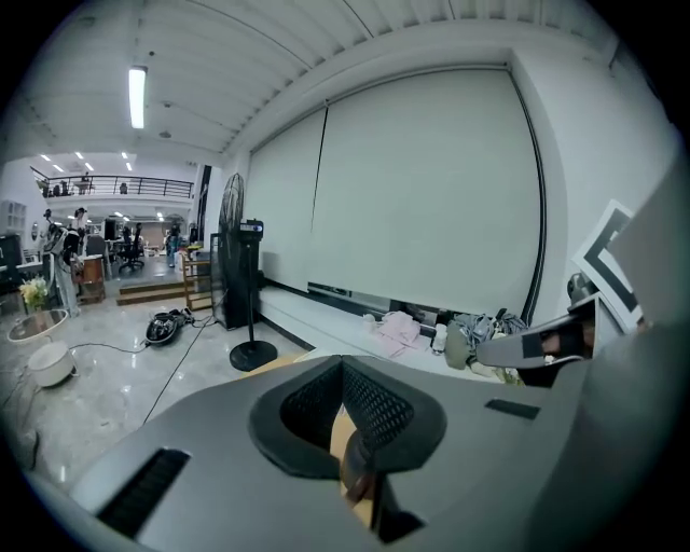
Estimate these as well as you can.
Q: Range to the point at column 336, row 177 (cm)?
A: approx. 126.5 cm
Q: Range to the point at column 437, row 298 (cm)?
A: approx. 96.0 cm
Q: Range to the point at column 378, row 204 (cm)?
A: approx. 109.5 cm
